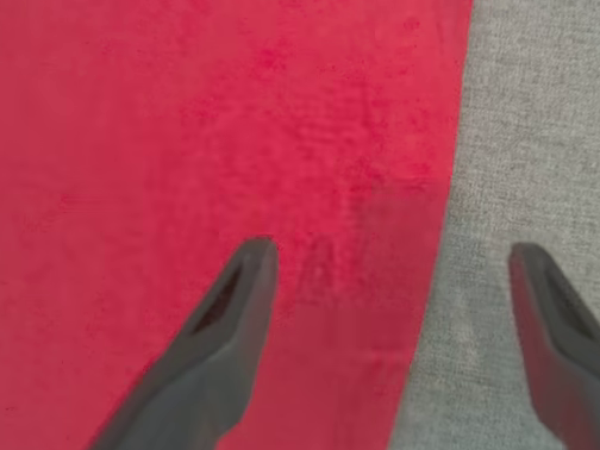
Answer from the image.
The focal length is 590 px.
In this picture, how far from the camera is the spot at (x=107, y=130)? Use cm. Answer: about 20.0 cm
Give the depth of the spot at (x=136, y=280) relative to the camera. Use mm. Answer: about 195 mm
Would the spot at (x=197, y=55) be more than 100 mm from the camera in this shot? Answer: yes
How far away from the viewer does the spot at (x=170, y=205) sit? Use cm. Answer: about 19.5 cm
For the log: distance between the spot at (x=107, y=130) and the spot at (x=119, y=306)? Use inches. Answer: about 2.3 in
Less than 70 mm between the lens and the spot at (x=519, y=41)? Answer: no
